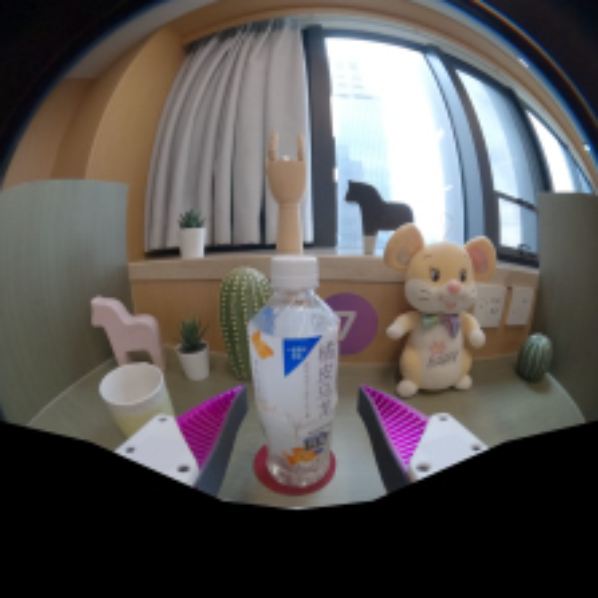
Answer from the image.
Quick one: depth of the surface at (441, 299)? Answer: Around 27.7 cm.
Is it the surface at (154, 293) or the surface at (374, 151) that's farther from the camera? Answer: The surface at (374, 151).
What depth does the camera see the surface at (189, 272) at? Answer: Around 43.1 cm.
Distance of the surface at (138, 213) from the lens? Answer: Around 71.7 cm.
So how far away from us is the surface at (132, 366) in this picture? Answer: Around 24.4 cm.
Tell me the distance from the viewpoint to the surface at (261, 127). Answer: Around 61.7 cm.
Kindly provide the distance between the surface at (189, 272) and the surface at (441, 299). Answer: Around 44.3 cm.
